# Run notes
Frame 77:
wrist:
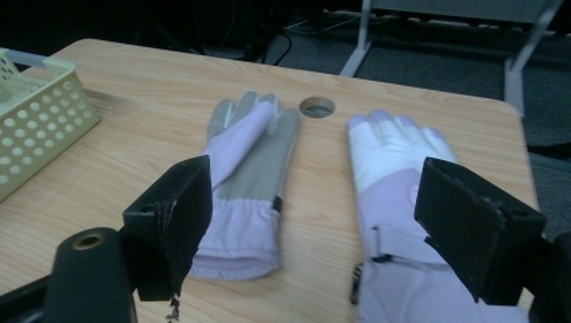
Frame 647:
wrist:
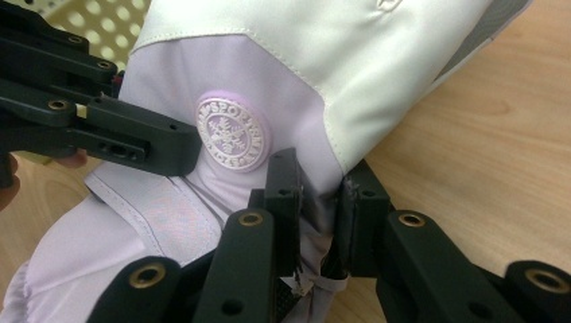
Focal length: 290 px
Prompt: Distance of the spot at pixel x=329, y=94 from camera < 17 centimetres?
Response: Yes

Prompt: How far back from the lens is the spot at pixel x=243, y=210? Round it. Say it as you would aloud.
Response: Seven centimetres

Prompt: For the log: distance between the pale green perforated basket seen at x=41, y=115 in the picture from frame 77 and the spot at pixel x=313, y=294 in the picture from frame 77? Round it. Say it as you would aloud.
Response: Thirty-six centimetres

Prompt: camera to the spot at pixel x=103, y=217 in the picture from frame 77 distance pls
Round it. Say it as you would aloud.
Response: Thirty-one centimetres

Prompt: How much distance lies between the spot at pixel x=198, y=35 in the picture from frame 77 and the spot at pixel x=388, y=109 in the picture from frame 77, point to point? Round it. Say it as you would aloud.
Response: One hundred forty-nine centimetres

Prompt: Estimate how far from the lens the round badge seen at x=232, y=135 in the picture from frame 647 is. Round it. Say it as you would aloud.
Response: Nine centimetres

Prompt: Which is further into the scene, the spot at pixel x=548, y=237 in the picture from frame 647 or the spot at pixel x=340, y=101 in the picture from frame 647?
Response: The spot at pixel x=548, y=237 in the picture from frame 647

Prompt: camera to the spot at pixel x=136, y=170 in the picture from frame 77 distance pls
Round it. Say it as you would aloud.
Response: Thirty-five centimetres

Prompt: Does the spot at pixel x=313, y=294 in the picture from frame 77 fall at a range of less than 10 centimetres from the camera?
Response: No

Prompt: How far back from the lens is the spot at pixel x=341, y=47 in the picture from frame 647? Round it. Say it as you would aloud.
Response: Eight centimetres

